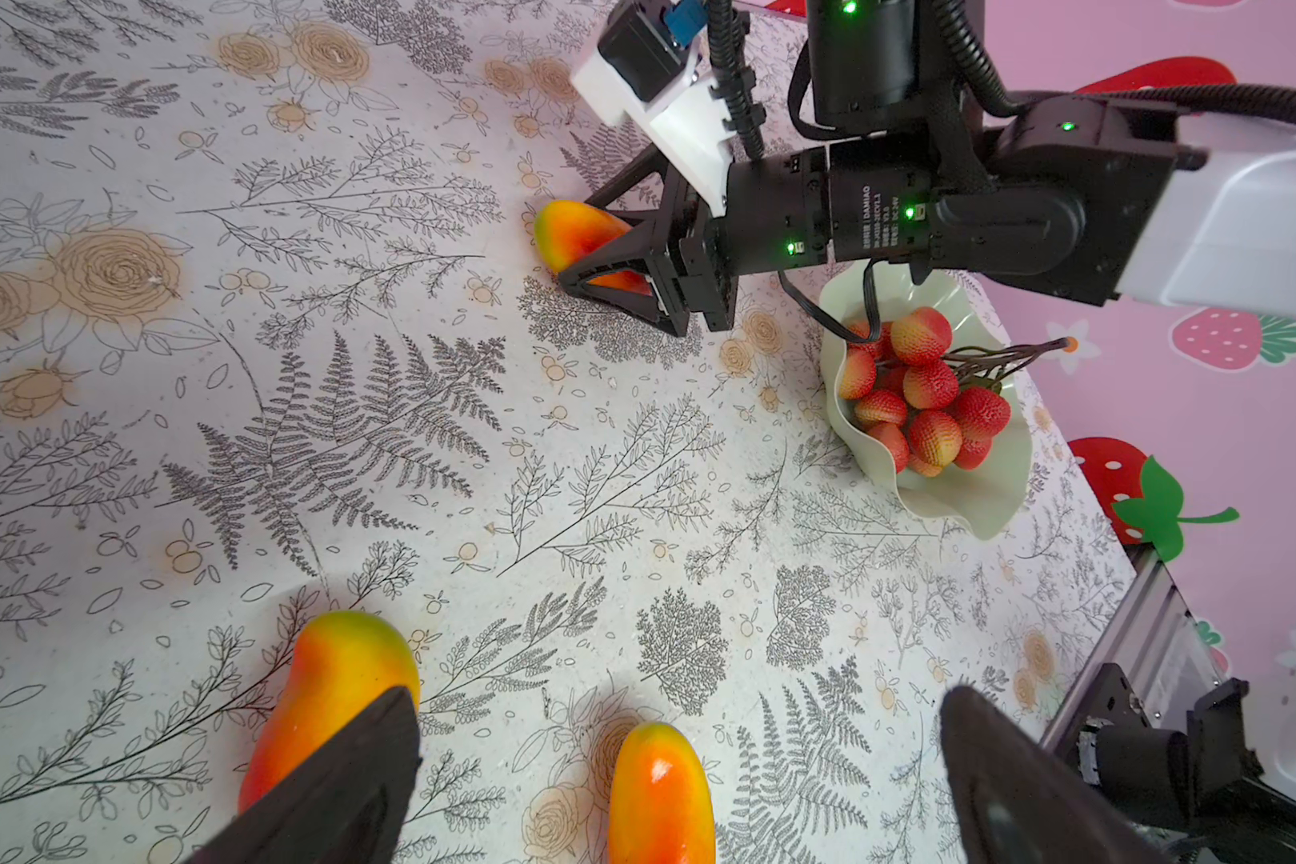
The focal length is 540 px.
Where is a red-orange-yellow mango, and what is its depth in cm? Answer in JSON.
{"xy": [661, 798], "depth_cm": 23.7}
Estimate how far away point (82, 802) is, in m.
0.183
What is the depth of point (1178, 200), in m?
0.189
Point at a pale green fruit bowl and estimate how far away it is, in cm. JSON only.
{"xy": [981, 498], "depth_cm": 41.4}
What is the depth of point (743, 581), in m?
0.340
